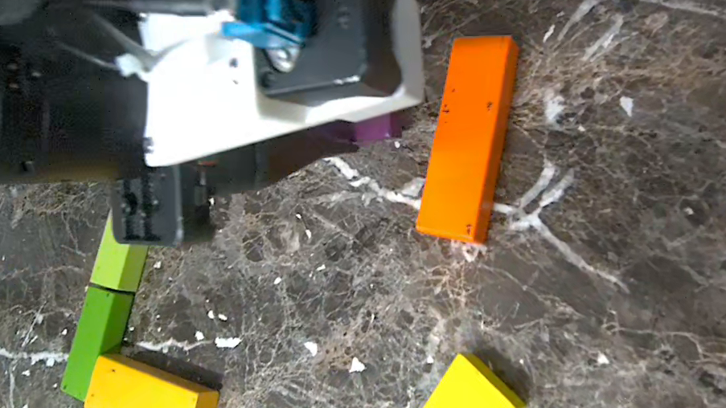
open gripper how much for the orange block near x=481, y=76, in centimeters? Something like 3 cm.
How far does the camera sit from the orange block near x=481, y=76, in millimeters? Its depth is about 247 mm.
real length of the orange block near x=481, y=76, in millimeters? Around 88 mm, longest side.
